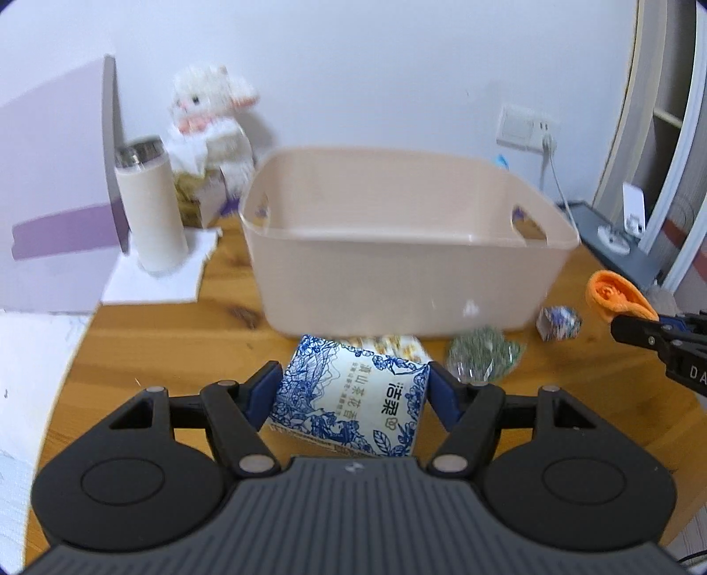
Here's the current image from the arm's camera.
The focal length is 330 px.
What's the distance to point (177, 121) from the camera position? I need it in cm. 42.0
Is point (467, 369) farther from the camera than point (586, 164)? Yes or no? no
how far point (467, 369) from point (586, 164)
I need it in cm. 78.1
